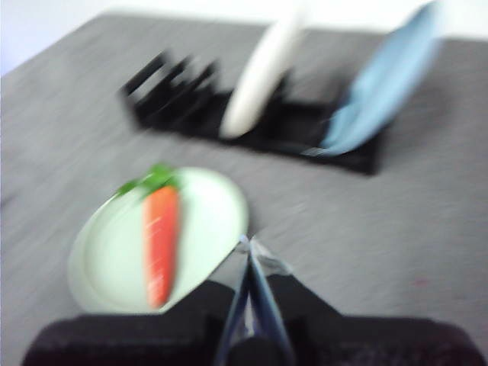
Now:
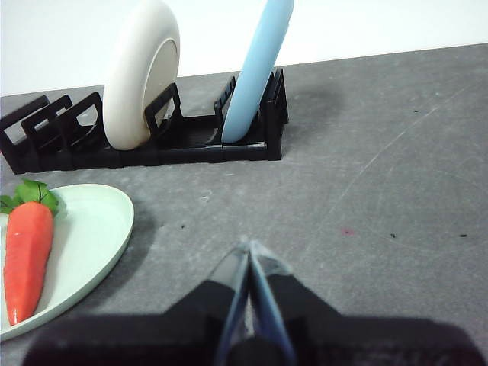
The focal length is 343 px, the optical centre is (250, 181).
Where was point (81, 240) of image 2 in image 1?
[199, 224]
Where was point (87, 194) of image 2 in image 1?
[203, 180]
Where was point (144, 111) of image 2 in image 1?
[258, 110]
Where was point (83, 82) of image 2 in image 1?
[187, 12]
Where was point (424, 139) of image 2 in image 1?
out of view
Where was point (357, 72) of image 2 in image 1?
[480, 67]
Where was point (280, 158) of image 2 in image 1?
[375, 176]
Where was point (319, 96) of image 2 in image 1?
[431, 96]
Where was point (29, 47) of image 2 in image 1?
out of view
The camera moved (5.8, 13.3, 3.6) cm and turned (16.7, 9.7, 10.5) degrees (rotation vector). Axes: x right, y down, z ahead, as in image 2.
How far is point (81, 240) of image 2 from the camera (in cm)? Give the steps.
In image 1: (199, 224)
Lens distortion: small
With the camera's turn undone = (199, 224) rotated by (-16.7, -9.7, -10.5) degrees = (150, 352)
Disparity in y = 352 - 240 = 112 px
Pixels from centre = 352 - 181 = 171 px
Depth = (focal length * move down - pixels from centre * move ahead) / disparity = (343 * 13.3 - 171 * 3.6) / 112 = (4561.9 - 615.6) / 112 = 3946.3 / 112 = 35.2 cm
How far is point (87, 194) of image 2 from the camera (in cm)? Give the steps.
In image 1: (203, 180)
Lens distortion: small
With the camera's turn undone = (203, 180) rotated by (-16.7, -9.7, -10.5) degrees = (148, 300)
Disparity in y = 300 - 194 = 106 px
Pixels from centre = 300 - 181 = 119 px
Depth = (focal length * move down - pixels from centre * move ahead) / disparity = (343 * 13.3 - 119 * 3.6) / 106 = (4561.9 - 428.4) / 106 = 4133.5 / 106 = 39.0 cm
